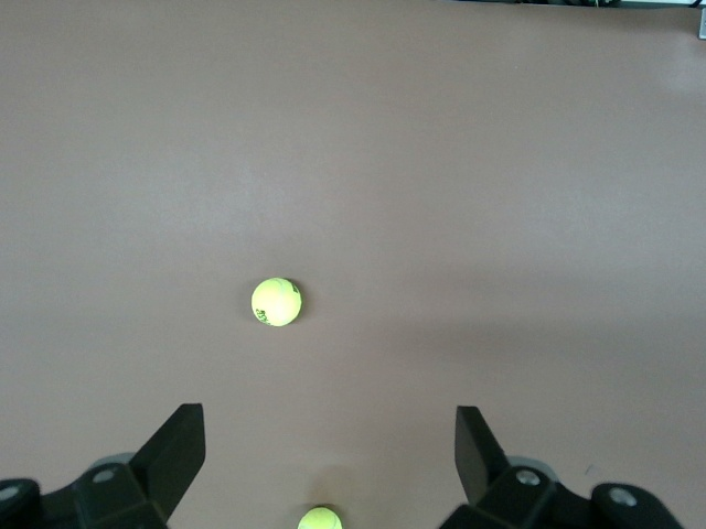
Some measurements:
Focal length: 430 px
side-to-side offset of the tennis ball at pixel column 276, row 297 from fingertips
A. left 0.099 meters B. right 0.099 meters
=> A
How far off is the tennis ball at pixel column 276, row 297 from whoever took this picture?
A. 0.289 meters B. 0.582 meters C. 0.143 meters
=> B
